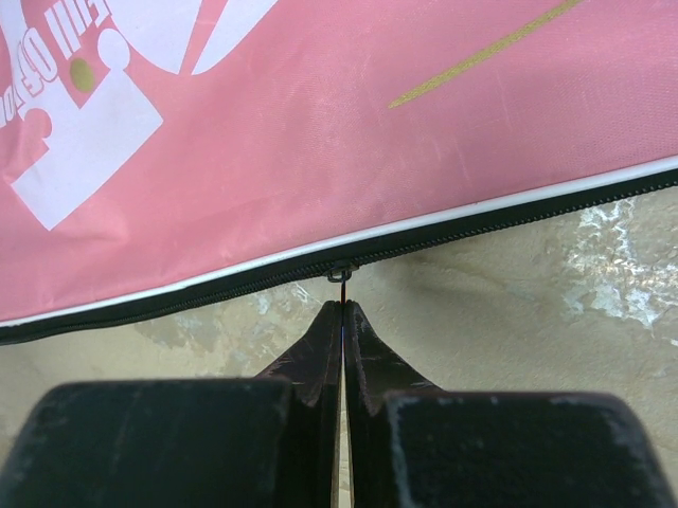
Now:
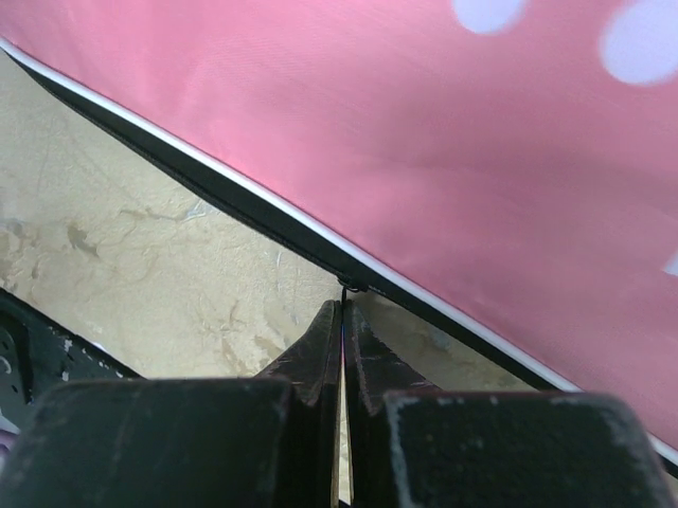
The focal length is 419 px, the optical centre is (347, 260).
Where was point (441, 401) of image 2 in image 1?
on the gripper
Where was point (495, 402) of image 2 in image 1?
on the gripper
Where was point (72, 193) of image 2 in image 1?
hidden
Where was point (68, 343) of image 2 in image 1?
out of view
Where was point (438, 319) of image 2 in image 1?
moved
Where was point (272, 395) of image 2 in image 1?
on the gripper
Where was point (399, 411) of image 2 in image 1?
on the gripper
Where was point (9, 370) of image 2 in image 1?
out of view
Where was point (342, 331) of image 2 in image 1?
on the gripper
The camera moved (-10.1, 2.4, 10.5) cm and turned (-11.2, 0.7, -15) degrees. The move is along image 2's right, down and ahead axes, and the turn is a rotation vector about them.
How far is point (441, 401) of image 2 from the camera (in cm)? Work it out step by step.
In image 1: it moves with the camera, so can't triangulate
Estimated depth: about 3.3 cm
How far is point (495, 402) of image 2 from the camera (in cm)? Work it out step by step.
In image 1: it moves with the camera, so can't triangulate
Estimated depth: about 3.3 cm
